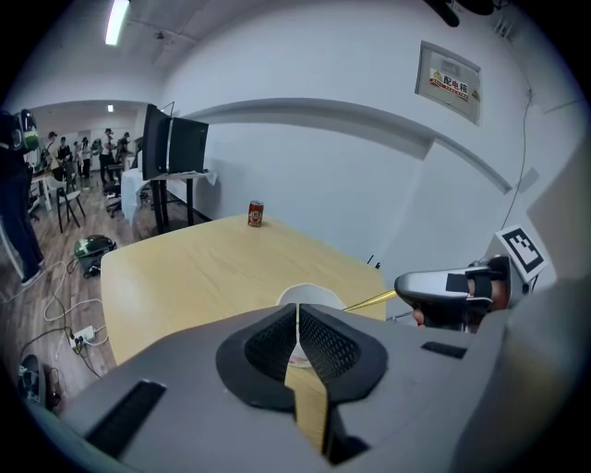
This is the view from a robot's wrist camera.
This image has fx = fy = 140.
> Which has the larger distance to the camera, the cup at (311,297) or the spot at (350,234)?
the spot at (350,234)
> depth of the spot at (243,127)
113.9 cm
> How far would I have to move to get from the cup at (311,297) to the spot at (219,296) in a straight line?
17.0 cm
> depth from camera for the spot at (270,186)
119.0 cm
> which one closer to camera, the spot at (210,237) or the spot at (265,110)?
the spot at (210,237)
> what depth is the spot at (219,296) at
22.8 cm
